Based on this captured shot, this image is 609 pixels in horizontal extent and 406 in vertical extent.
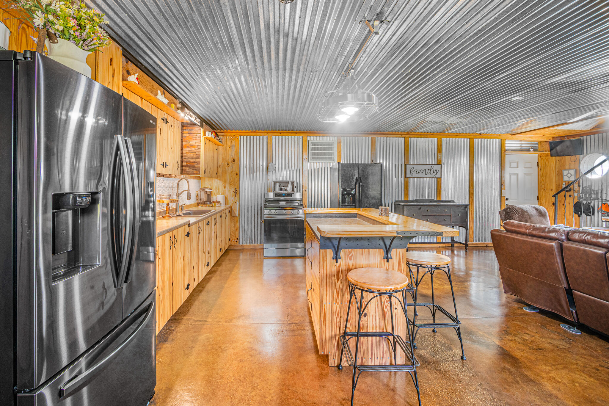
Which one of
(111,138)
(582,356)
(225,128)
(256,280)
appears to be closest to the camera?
(111,138)

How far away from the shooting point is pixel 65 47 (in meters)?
1.32

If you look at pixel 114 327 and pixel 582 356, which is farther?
pixel 582 356

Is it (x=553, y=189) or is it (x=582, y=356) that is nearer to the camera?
(x=582, y=356)

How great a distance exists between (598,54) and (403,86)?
1910mm

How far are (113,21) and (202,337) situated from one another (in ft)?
9.28

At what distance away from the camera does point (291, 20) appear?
2.24 m

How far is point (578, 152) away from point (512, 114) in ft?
11.0

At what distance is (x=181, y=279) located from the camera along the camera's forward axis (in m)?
3.00

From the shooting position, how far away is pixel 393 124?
5.78 m

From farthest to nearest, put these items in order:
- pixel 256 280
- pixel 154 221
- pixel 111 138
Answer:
pixel 256 280 → pixel 154 221 → pixel 111 138

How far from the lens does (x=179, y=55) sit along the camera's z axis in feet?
9.14

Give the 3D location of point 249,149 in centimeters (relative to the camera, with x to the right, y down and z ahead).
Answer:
(-131, -127, 645)

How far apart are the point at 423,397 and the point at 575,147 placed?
8038 millimetres

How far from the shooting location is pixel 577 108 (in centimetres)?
461

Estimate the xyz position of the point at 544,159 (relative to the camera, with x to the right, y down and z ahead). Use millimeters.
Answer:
(6423, -1156, 7223)

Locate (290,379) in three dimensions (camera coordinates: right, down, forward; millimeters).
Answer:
(-102, 1302, 1981)

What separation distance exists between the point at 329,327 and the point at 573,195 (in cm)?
803

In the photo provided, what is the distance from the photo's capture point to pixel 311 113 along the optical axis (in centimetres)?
495

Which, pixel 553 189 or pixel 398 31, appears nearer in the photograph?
pixel 398 31

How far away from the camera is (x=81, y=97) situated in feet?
3.83

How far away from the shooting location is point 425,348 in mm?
2393

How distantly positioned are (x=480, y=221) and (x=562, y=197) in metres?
2.32
